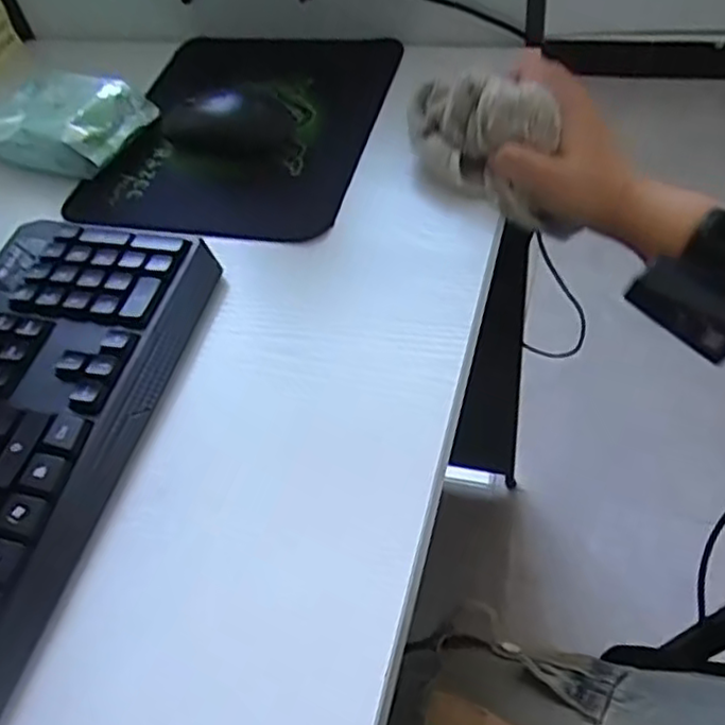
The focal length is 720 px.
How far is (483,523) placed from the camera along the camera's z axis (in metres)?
1.210

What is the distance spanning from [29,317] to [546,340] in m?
0.603

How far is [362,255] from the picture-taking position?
1.564ft

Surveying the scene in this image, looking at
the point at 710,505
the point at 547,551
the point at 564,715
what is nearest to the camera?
the point at 564,715

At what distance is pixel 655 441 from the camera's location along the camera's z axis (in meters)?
1.089

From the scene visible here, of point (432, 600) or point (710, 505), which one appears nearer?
point (710, 505)

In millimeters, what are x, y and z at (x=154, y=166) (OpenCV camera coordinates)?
(-157, -148, 552)

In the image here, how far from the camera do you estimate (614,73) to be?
1.931m

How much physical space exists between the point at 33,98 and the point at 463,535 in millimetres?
918

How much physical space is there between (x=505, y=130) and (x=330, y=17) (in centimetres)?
24.3

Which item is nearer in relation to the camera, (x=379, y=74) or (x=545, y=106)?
(x=545, y=106)

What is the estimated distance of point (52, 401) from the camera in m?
0.396

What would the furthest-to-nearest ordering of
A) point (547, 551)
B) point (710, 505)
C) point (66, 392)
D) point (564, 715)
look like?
point (547, 551) → point (710, 505) → point (564, 715) → point (66, 392)

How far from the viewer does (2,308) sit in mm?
442

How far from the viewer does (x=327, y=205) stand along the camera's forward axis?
1.625 ft

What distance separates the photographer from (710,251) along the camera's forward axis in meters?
0.436

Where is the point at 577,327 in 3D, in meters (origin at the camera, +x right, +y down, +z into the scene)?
(0.251, -0.040, 0.842)

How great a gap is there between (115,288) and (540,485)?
887mm

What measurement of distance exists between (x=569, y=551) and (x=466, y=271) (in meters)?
0.876

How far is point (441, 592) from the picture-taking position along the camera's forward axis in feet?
4.025

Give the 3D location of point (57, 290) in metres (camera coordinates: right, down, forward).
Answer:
(-0.186, -0.044, 0.445)

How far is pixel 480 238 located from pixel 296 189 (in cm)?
14.0
